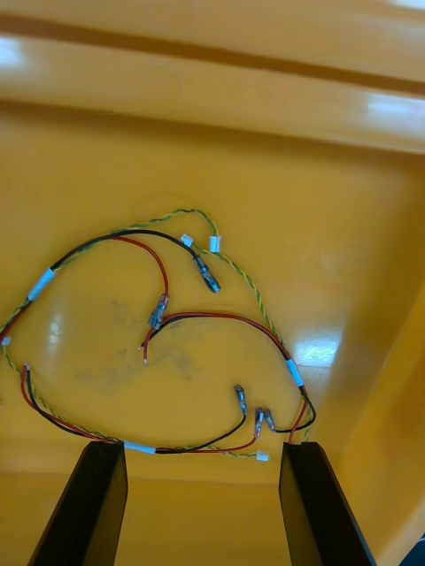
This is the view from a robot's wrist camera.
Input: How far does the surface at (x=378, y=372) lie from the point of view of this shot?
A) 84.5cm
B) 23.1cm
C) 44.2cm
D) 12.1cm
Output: B) 23.1cm
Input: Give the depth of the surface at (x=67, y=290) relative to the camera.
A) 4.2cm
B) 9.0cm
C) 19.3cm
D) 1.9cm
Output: C) 19.3cm
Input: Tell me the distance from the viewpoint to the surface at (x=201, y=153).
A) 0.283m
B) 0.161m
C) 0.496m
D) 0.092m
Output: B) 0.161m
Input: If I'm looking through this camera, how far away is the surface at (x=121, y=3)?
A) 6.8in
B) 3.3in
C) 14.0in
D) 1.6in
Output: B) 3.3in
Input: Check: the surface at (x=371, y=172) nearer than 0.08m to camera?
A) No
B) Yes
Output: A) No
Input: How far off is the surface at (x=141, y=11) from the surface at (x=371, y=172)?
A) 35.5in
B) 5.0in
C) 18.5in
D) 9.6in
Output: B) 5.0in
